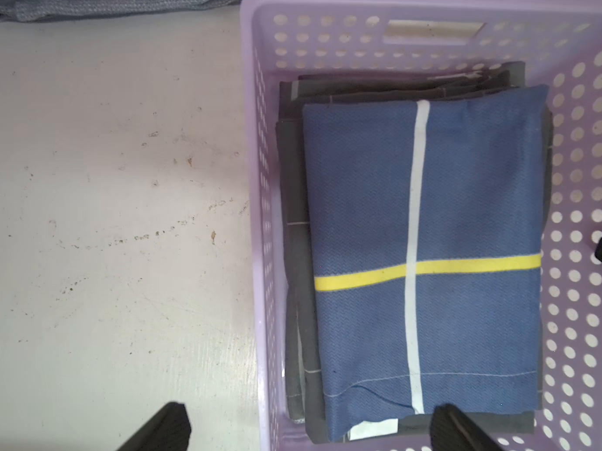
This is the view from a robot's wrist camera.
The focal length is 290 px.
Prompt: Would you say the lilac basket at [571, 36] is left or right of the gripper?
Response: Pretty sure it's right.

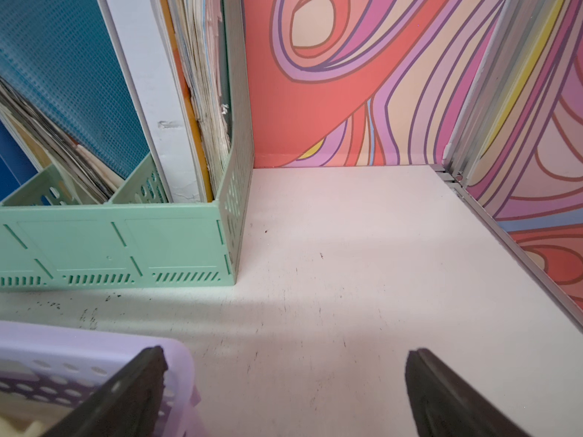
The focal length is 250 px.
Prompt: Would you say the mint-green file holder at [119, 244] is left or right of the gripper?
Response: Pretty sure it's left.

